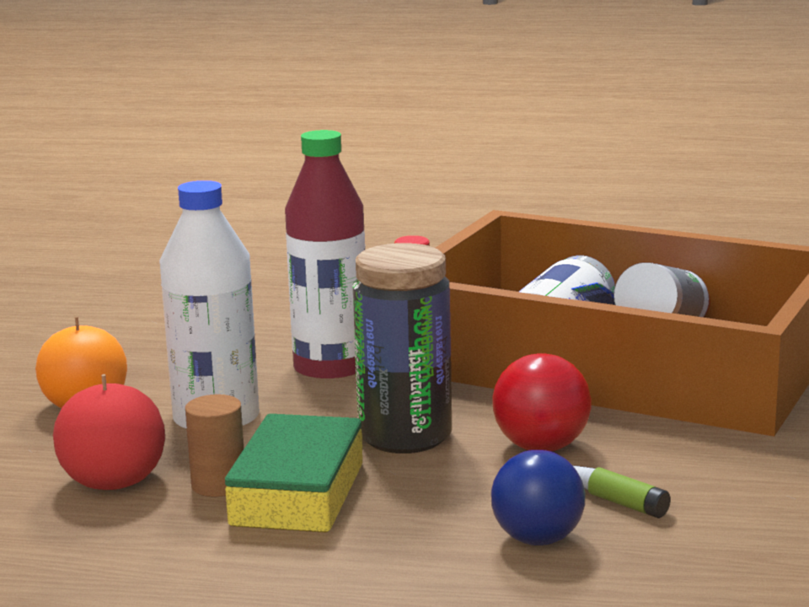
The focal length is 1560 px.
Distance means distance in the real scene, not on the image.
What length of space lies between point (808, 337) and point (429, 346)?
294mm

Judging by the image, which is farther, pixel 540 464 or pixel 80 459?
pixel 80 459

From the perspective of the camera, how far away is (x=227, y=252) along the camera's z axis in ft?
3.528

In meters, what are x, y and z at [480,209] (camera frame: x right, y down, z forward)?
(0.079, -0.097, 1.613)

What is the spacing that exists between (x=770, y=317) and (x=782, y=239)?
0.262 m

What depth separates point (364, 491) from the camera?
1013 mm

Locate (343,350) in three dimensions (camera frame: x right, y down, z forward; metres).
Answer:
(-0.047, 0.036, 1.188)

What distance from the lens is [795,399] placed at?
1.120m

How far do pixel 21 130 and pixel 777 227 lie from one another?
995mm

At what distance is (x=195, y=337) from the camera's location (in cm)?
108.4

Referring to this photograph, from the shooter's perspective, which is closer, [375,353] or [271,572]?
[271,572]

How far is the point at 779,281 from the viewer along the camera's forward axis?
123.5 centimetres

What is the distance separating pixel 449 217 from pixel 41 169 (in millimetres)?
527

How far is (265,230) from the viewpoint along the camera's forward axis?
156.3cm

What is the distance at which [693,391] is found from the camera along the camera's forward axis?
109.2 centimetres

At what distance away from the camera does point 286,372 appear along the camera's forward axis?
1208mm

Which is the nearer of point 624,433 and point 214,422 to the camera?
point 214,422
